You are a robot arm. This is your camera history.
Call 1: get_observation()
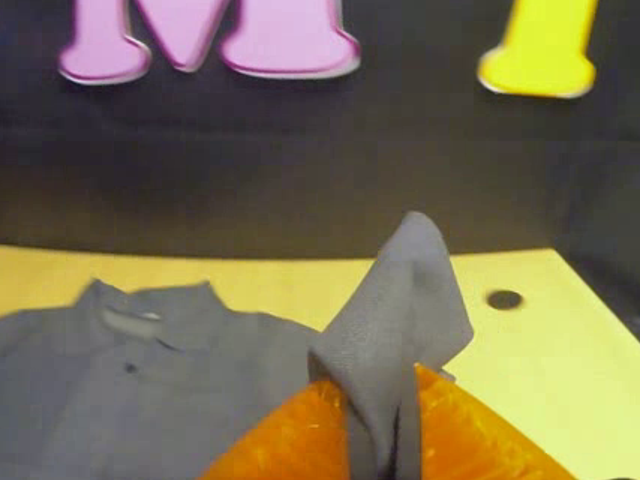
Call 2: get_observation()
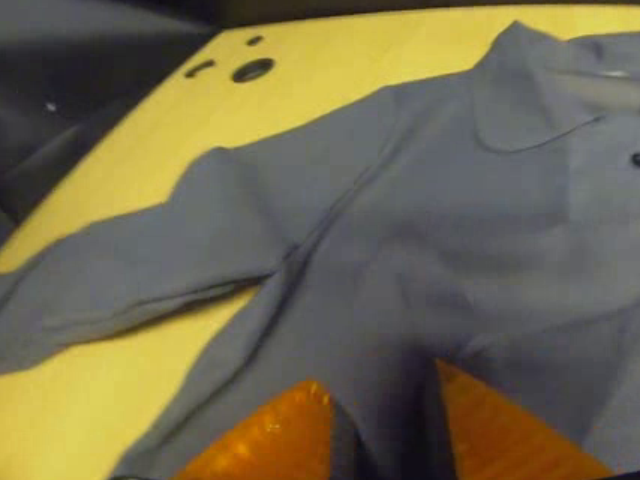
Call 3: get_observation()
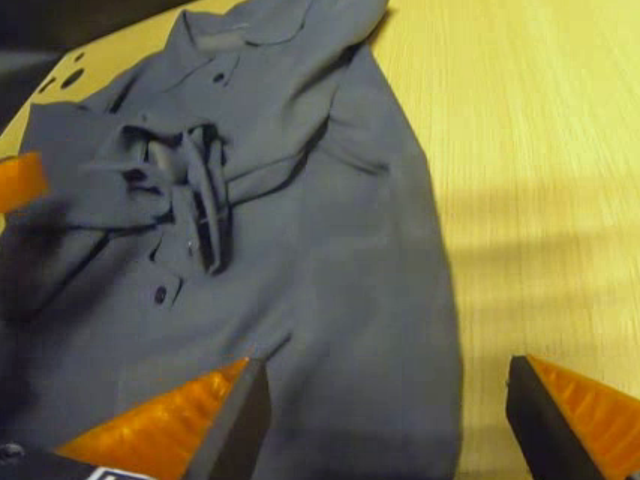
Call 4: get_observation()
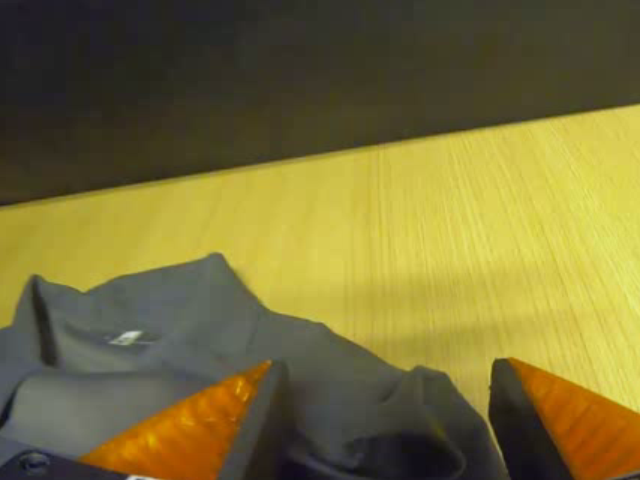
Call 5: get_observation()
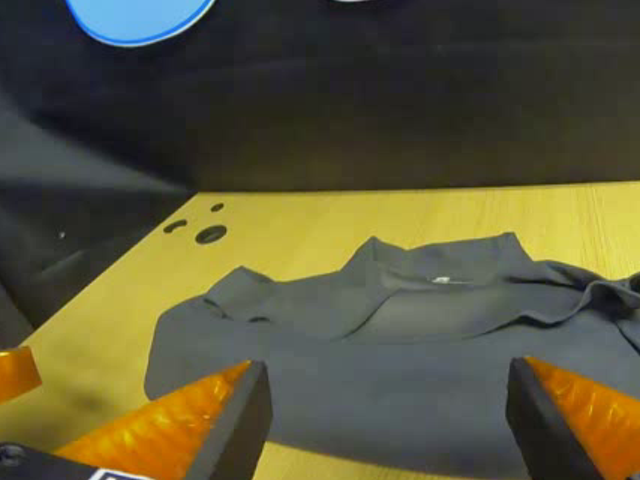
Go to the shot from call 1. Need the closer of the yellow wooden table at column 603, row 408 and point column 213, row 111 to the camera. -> The yellow wooden table at column 603, row 408
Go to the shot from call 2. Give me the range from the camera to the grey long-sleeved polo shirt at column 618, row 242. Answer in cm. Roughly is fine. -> Approx. 23 cm
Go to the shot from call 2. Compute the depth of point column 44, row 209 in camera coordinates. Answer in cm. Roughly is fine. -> Approx. 49 cm
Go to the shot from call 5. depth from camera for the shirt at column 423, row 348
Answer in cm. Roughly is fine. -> Approx. 43 cm
